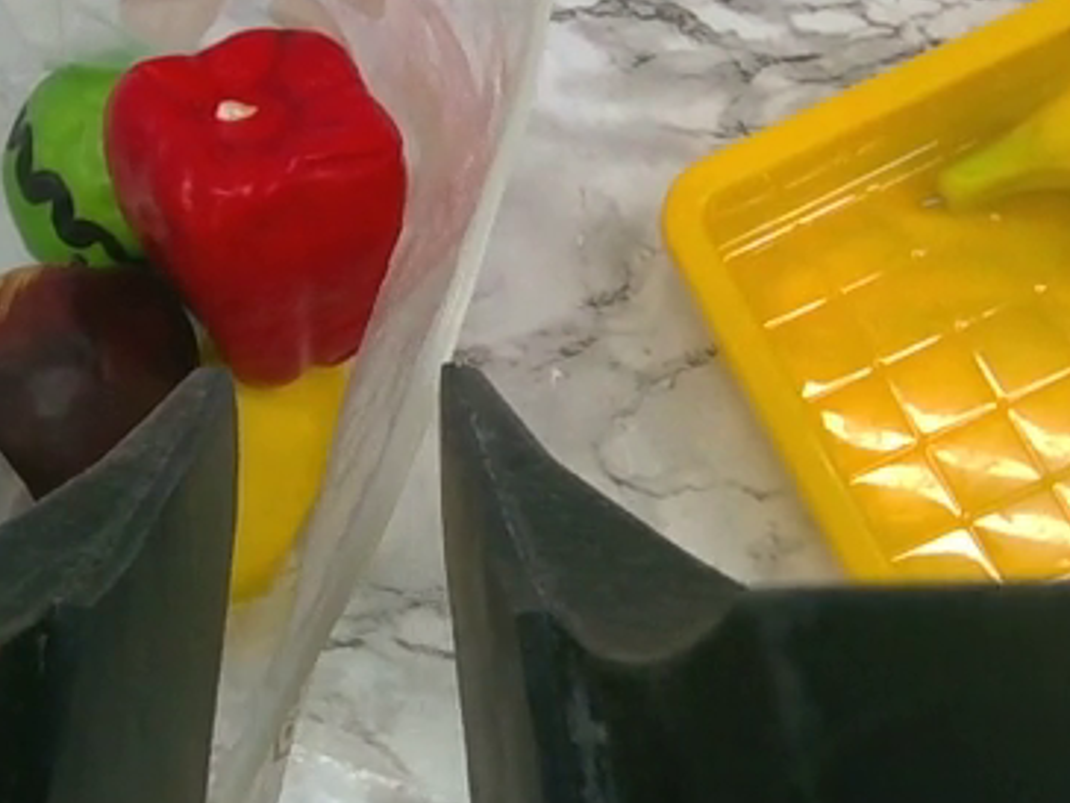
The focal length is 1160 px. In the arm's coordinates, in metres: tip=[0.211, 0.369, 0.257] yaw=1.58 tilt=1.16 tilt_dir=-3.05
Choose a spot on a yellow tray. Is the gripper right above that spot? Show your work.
Yellow tray: pixel (1050, 386)
Going straight down, the gripper lands at: (503, 502)
Offset right in the image ≈ 0.169 m
Offset up in the image ≈ 0.029 m
Image right, in the arm's axes = (cos(yaw), sin(yaw)) = (cos(1.58), sin(1.58)) = (-0.009, 1.000)
Image up, in the arm's axes = (-sin(yaw), cos(yaw)) = (-1.000, -0.009)
Move = offset right · image right + offset up · image up = 0.169 · (-0.009, 1.000) + 0.029 · (-1.000, -0.009) = (-0.031, 0.169) m
Target = tip + move = (0.211, 0.369) + (-0.031, 0.169) = (0.180, 0.538) m
Distance to move = √((-0.031)² + 0.169²) = 0.172 m
Lined up (within 0.02 m)? 0.172 ≥ 0.02, so no
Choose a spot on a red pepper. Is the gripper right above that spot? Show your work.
Red pepper: pixel (251, 148)
Going straight down, the gripper lands at: (503, 502)
Offset right in the image ≈ -0.040 m
Offset up in the image ≈ 0.070 m
Image right, in the arm's axes = (cos(yaw), sin(yaw)) = (cos(1.58), sin(1.58)) = (-0.009, 1.000)
Image up, in the arm's axes = (-sin(yaw), cos(yaw)) = (-1.000, -0.009)
Move = offset right · image right + offset up · image up = -0.040 · (-0.009, 1.000) + 0.070 · (-1.000, -0.009) = (-0.070, -0.041) m
Target = tip + move = (0.211, 0.369) + (-0.070, -0.041) = (0.141, 0.328) m
Distance to move = √((-0.070)² + (-0.041)²) = 0.081 m
Lined up (within 0.02 m)? 0.081 ≥ 0.02, so no
